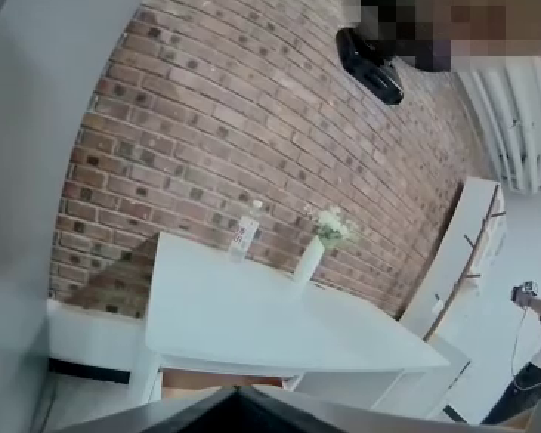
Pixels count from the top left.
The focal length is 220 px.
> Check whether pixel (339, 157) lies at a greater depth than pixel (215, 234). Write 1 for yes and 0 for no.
1
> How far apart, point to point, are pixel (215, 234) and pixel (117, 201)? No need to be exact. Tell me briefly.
Looks like 36 centimetres.
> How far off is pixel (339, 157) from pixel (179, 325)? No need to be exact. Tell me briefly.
Roughly 95 centimetres.
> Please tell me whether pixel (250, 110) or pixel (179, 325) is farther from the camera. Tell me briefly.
The more distant is pixel (250, 110).
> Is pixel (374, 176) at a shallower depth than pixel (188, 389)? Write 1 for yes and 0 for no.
0
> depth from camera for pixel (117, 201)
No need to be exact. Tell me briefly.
Somewhere near 64 centimetres.
